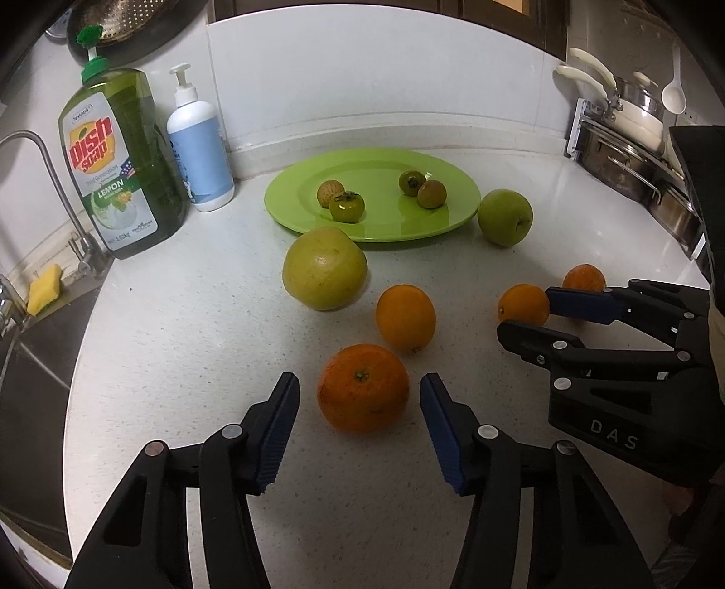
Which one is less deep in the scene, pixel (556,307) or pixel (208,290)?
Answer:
Pixel (556,307).
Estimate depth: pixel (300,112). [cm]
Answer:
Approx. 31.0 cm.
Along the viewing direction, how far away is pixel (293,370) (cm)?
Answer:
Approx. 15.1 cm.
